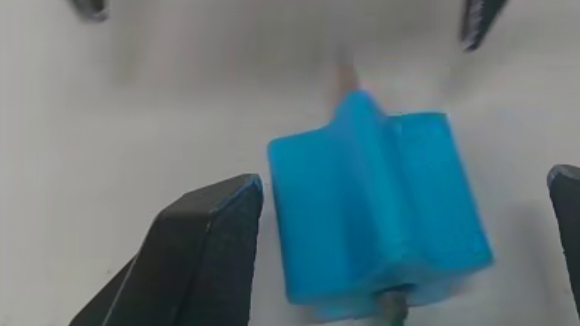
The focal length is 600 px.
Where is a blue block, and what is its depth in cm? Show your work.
Location: (372, 193)
Edge pixels: (353, 93), (391, 287)
Span in pixels = √((391 - 353)² + (287 - 93)²) = 198 px
Actual span ≈ 3.2 cm
Distance from the camera = focal length · actual span / span in pixels = 600 · 3.2 / 198 = 9.7 cm
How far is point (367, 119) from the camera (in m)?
0.097
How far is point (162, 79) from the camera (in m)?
0.134
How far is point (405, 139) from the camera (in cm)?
10.4
